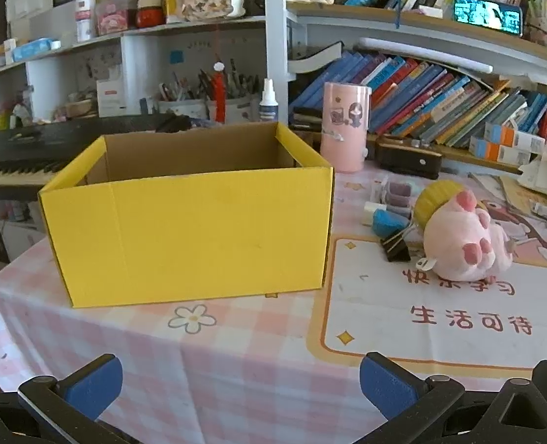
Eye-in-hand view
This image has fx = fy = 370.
Operator: How much is the distance from the surface at (375,157) to the surface at (461,228), in centimetres?
Robot: approximately 40.4 cm
Operator: What's the camera's distance to the surface at (402,65), in centimetres?
Robot: approximately 74.3 cm
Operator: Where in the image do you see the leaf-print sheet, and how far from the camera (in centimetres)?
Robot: can't see any leaf-print sheet
Operator: I'd like the distance from the camera to the black binder clip. I need it in centimetres.
Robot: approximately 39.3 cm
